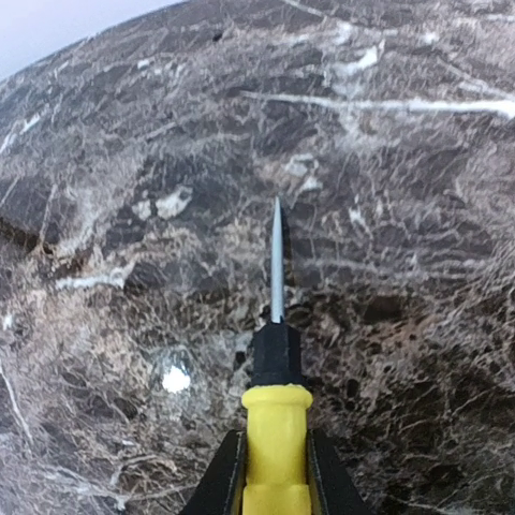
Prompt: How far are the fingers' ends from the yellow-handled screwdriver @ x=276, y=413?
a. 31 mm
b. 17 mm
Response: b.

